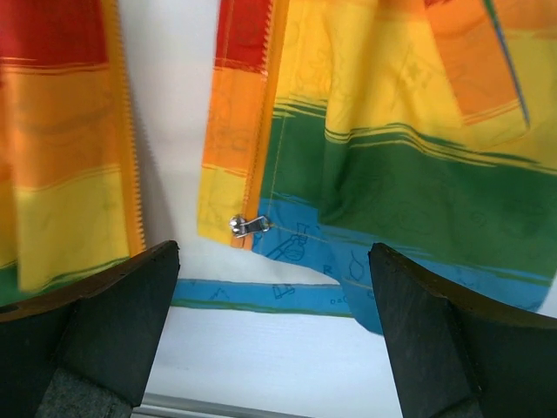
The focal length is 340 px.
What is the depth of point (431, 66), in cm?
16.2
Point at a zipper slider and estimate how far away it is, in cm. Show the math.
Pixel: (248, 225)
Edges: (230, 226), (271, 226)
Span in the image = 271 - 230 = 41 px
Physical span ~ 2.6 cm
Depth = focal length * physical span / span in the image = 340 * 2.6 / 41 = 21.6 cm
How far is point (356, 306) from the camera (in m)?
0.204
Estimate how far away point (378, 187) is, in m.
0.180
